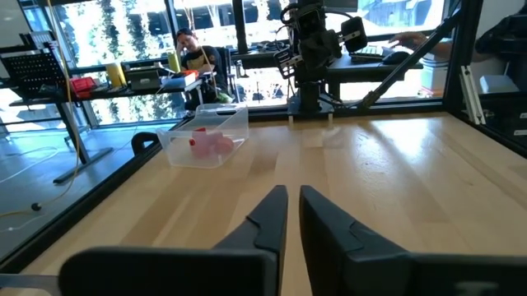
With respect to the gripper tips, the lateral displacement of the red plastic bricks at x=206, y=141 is 12.7 centimetres to the left.
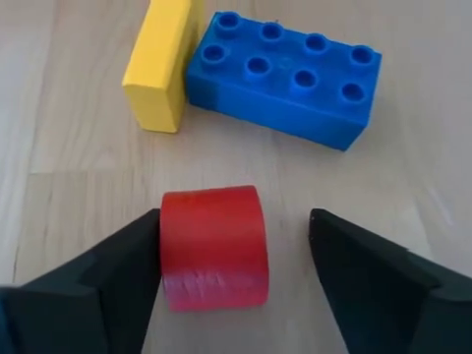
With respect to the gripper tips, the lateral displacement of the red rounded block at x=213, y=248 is 0.9 centimetres to the left.
